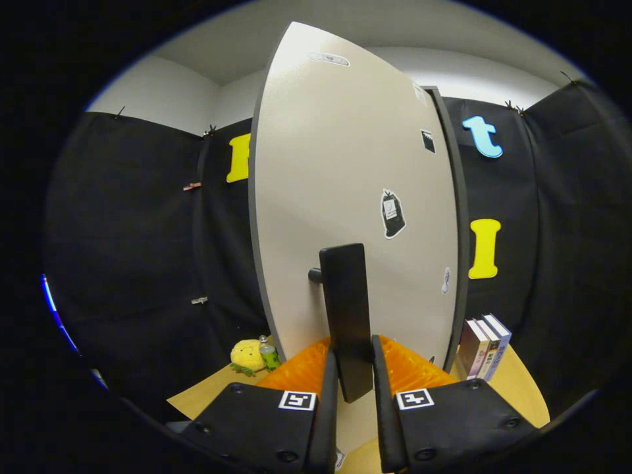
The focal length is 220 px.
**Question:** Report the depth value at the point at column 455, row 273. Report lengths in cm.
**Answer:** 31.8

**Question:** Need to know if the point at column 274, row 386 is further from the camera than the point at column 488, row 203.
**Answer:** no

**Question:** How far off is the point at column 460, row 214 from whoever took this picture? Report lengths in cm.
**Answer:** 31.5

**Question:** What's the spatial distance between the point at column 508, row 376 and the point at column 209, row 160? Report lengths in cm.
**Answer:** 182.6

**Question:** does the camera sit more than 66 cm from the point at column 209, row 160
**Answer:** yes

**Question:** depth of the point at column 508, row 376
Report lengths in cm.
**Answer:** 34.3

